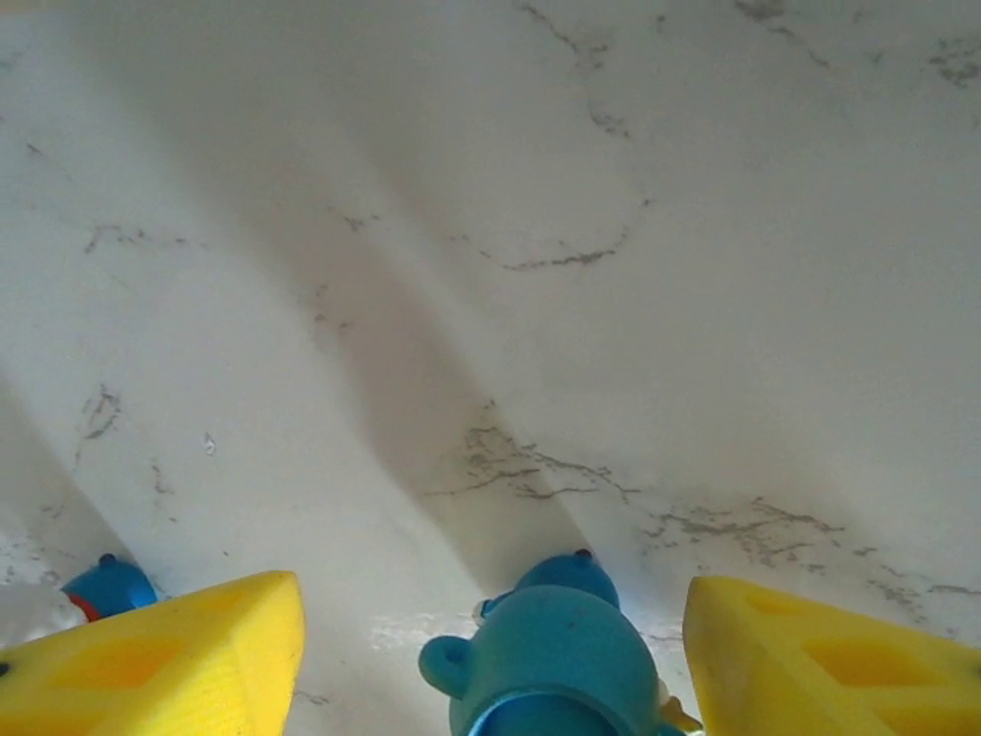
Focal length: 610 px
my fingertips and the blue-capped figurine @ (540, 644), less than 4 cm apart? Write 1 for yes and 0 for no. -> 1
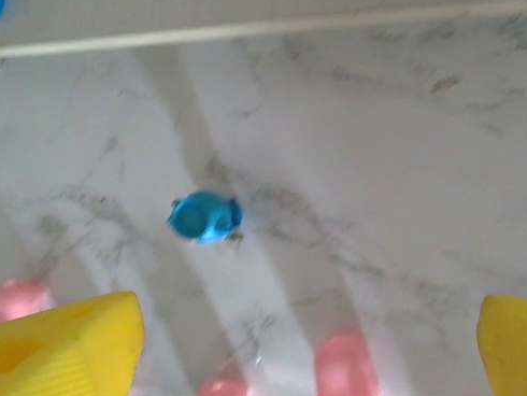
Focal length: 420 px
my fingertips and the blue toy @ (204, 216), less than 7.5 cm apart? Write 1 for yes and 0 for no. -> 0
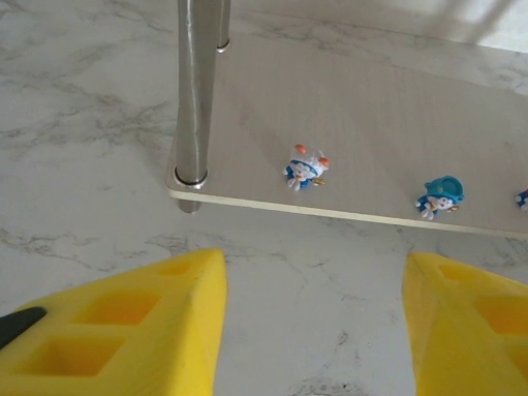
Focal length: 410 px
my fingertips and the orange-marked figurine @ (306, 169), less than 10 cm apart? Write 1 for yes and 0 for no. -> 0
